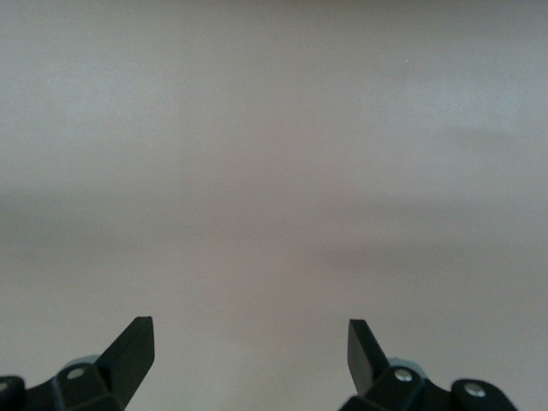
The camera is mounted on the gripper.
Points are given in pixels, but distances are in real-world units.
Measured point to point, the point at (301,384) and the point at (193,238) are thirty-six centimetres apart.
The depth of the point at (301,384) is sixty-four centimetres.
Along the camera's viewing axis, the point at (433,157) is fifty-five centimetres out.
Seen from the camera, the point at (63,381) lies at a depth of ten centimetres.
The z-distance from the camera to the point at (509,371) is sixty-five centimetres.
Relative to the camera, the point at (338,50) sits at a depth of fifty-one centimetres.
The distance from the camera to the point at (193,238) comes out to fifty-seven centimetres.
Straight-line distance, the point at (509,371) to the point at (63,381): eighty-one centimetres.
